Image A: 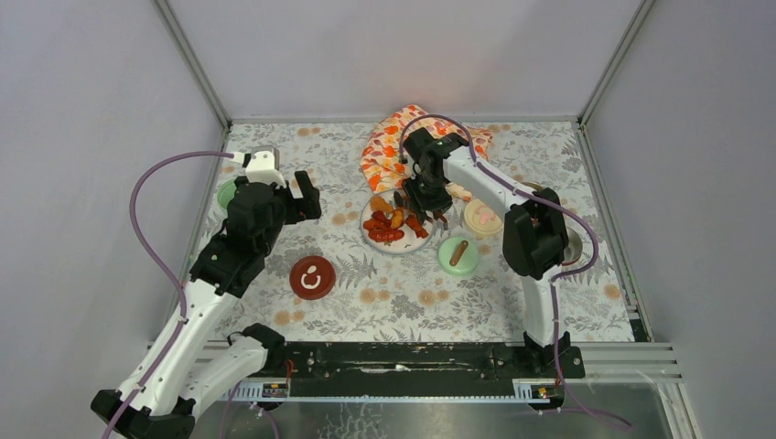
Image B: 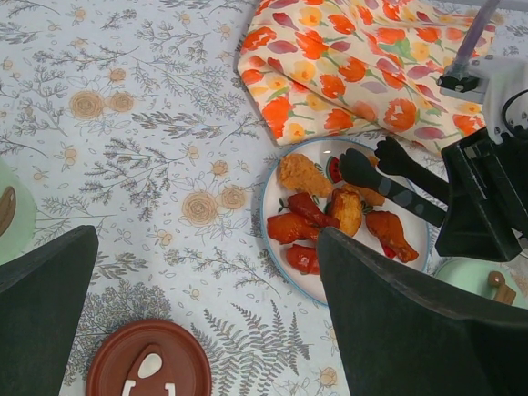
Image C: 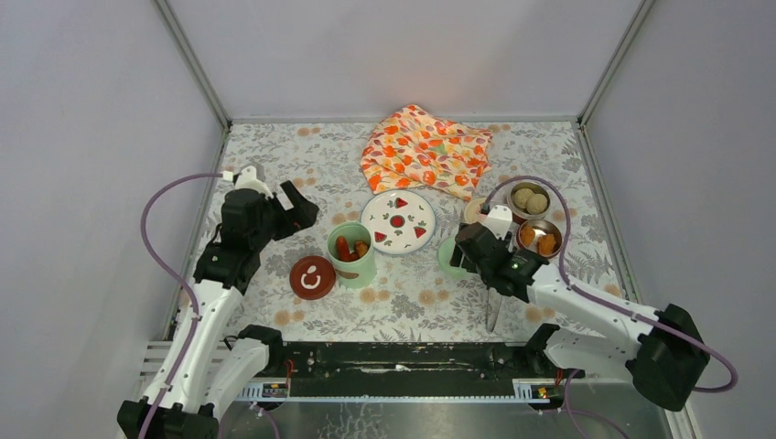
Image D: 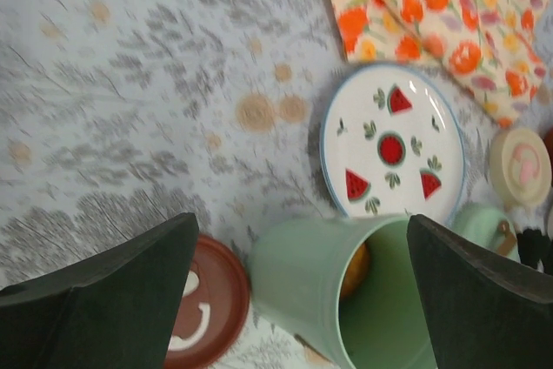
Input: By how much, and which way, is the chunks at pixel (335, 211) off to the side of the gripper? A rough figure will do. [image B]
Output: That's 139 mm right.
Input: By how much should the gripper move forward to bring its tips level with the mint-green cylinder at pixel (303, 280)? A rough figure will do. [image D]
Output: About 22 mm.
